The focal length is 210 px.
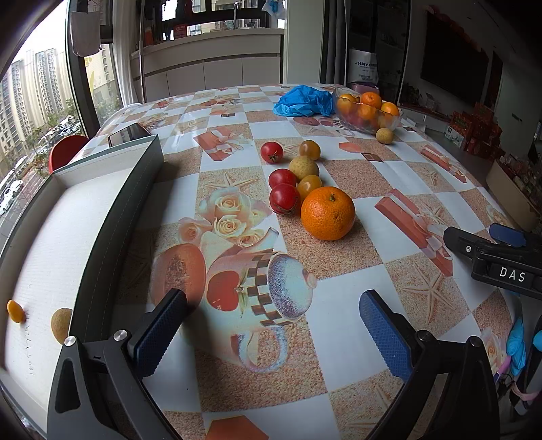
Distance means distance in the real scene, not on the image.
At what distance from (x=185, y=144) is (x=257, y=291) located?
0.227 meters

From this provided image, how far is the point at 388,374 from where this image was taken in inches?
3.22

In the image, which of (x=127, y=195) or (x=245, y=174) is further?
(x=245, y=174)

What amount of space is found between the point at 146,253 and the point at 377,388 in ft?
0.566

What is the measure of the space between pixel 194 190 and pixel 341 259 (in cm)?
13.8

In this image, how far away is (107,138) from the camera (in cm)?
30.9

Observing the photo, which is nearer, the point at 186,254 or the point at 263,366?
the point at 263,366

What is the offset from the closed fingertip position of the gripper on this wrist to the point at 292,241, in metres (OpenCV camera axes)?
(0.013, -0.028, 0.013)

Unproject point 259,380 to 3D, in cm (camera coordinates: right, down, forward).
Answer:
(-0.7, 7.4, 8.5)

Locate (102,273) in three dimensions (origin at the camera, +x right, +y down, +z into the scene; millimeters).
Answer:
(-109, 27, 98)

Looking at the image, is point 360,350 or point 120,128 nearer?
point 360,350

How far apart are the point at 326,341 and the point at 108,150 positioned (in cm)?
30.0

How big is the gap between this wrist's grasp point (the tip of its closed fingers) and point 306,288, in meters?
0.022

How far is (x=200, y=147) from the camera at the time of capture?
237 millimetres

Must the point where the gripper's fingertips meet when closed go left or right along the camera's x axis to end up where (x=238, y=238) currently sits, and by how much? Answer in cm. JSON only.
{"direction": "left", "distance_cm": 2.4}

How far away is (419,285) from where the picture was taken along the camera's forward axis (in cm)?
11.7

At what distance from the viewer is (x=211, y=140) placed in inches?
9.85

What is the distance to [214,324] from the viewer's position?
10.5cm

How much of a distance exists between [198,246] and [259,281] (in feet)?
0.164

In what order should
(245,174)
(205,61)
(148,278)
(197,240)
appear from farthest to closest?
(205,61) → (245,174) → (197,240) → (148,278)

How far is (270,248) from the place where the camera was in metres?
0.140

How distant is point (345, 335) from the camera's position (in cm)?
10.0

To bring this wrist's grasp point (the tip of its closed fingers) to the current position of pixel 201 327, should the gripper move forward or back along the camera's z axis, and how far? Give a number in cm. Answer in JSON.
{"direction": "back", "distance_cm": 2.8}

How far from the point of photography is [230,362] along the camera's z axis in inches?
3.58

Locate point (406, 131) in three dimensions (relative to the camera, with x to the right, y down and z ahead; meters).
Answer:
(0.257, -0.194, 0.311)

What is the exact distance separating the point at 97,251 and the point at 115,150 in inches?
6.86

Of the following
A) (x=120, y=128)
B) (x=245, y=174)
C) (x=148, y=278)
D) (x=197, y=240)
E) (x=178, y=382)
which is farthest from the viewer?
(x=120, y=128)
